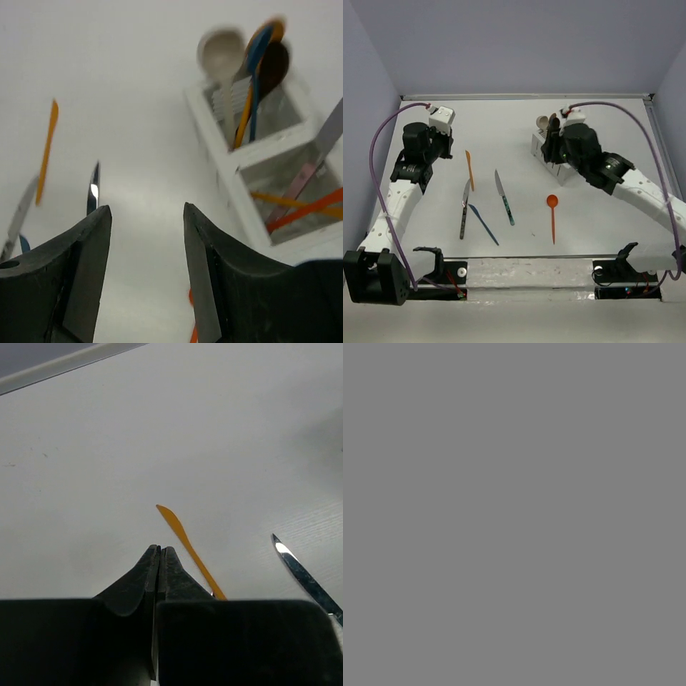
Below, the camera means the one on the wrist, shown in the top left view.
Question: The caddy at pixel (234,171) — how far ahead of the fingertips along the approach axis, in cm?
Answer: 8.6 centimetres.

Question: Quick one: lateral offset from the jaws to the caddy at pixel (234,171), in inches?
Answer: 3.0 inches to the right.

